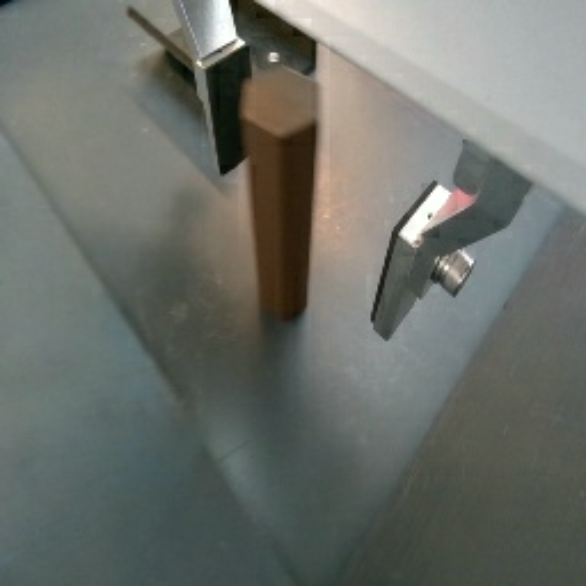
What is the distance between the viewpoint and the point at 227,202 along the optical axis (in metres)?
0.250

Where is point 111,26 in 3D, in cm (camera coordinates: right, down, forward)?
(-17.3, -19.8, 35.0)

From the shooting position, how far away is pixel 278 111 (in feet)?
0.430

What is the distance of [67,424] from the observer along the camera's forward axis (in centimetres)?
13.9

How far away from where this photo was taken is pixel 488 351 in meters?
0.187

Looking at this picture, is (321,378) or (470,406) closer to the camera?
(470,406)

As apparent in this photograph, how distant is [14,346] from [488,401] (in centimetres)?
21.1

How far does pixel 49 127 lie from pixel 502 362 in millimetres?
344

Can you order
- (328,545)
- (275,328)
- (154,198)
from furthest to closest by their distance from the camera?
(154,198) → (275,328) → (328,545)

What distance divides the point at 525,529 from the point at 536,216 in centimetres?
18.1

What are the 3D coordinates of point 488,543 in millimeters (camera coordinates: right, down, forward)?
(71, 66, 124)

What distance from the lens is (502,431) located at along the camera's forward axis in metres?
0.150

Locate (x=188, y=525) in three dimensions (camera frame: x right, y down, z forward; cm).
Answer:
(-3.8, 6.8, 13.8)

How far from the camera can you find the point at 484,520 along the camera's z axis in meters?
0.130

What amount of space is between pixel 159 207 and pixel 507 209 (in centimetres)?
21.9

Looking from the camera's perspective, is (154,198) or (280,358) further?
(154,198)

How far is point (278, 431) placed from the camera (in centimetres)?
18.5

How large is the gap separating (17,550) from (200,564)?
5.7cm

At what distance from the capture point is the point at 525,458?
0.136m

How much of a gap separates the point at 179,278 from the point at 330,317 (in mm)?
96

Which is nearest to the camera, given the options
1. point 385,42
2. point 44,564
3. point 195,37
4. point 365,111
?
point 385,42

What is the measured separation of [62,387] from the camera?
148 mm

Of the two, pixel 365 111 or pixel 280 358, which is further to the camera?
pixel 365 111
